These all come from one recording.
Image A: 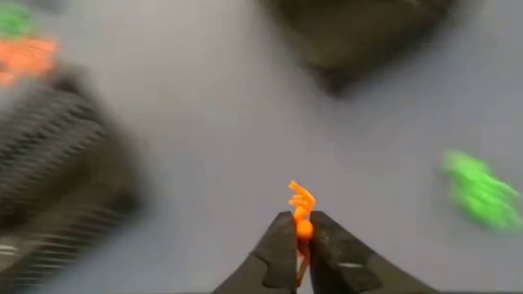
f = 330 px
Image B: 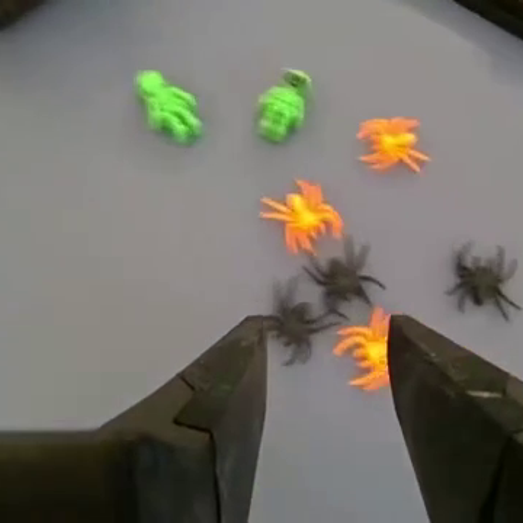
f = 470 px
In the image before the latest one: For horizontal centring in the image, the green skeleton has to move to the left.
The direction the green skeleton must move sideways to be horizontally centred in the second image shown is right.
